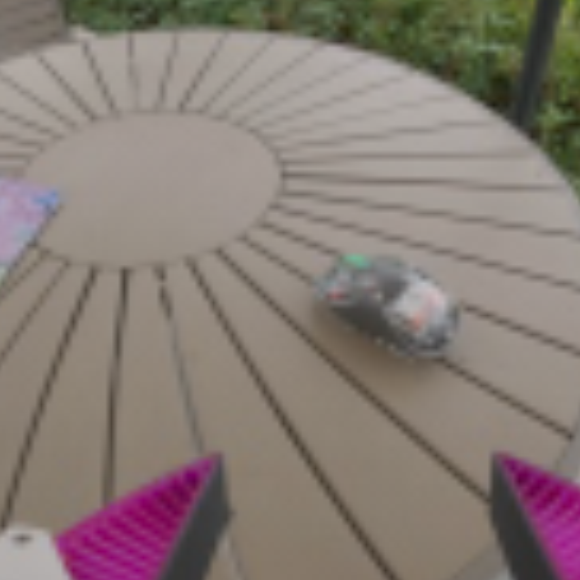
Along the camera's viewing axis, point (x=111, y=41) is 74.5 cm out.
Between point (x=213, y=41) and point (x=264, y=404), the one that comes first in depth is point (x=264, y=404).
With point (x=41, y=449) set to zero depth, point (x=28, y=226) sits at 13.6 cm.
The depth of point (x=66, y=111) is 57.8 cm.
The direct distance between point (x=41, y=449) and point (x=111, y=41) works out to 65.7 cm.
The Euclidean distance from point (x=264, y=404) to point (x=66, y=111) measures 44.0 cm.
Point (x=321, y=334) has a depth from the camera of 36.8 cm.
